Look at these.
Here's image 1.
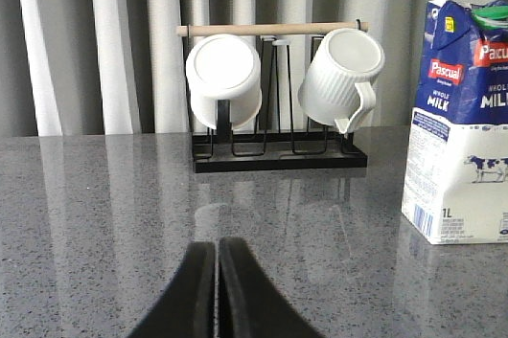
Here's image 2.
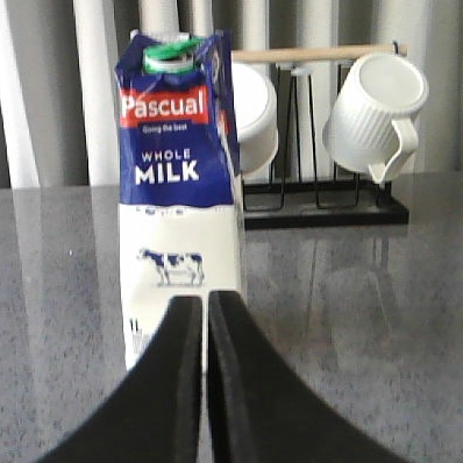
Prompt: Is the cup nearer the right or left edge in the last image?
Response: right

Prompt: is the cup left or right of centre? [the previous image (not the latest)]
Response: right

